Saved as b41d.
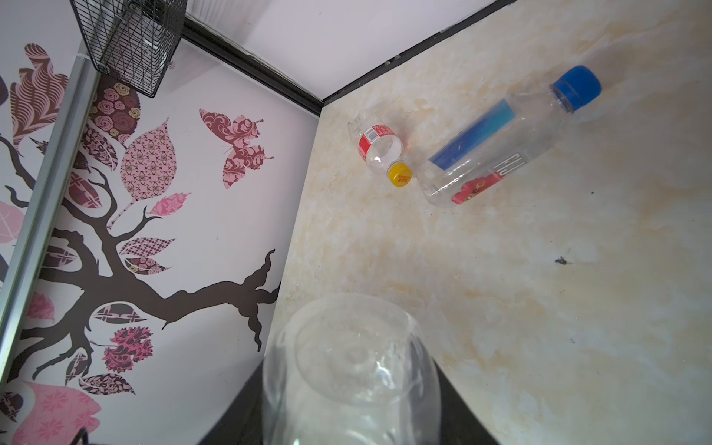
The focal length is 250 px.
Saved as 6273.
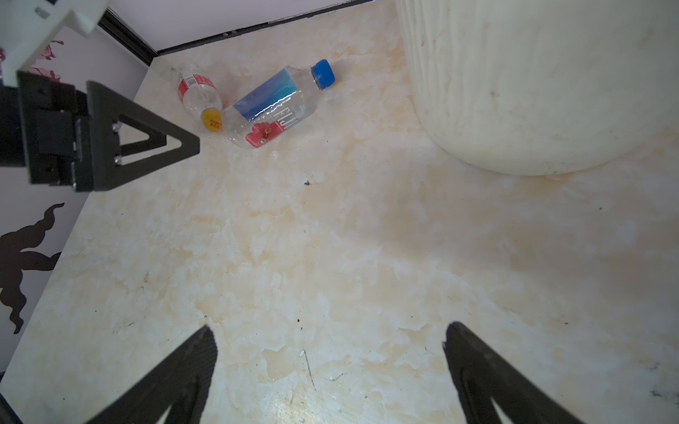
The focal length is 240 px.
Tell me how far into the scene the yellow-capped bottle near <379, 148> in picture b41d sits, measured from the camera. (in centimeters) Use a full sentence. The distance from the camera to the yellow-capped bottle near <379, 148> in picture b41d is 36.8 cm.
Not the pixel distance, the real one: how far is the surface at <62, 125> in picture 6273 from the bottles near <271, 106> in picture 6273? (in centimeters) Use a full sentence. Taking depth into account, the surface at <62, 125> in picture 6273 and the bottles near <271, 106> in picture 6273 are 21.0 cm apart.
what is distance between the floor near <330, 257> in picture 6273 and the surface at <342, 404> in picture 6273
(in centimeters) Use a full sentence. The direct distance between the floor near <330, 257> in picture 6273 and the surface at <342, 404> in picture 6273 works out to 12.8 cm.
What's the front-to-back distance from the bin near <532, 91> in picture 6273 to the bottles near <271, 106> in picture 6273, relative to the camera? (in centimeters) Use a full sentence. From the viewpoint, the bottles near <271, 106> in picture 6273 is farther than the bin near <532, 91> in picture 6273 by approximately 19.1 cm.
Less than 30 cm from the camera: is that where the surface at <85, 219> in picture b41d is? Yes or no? No.
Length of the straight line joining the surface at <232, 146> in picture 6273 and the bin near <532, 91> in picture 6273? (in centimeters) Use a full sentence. In the real scene, the surface at <232, 146> in picture 6273 and the bin near <532, 91> in picture 6273 are separated by 37.8 cm, point to point.
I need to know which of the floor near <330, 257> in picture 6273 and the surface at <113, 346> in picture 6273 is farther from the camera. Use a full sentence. Between the floor near <330, 257> in picture 6273 and the surface at <113, 346> in picture 6273, the greater distance from the camera belongs to the surface at <113, 346> in picture 6273.
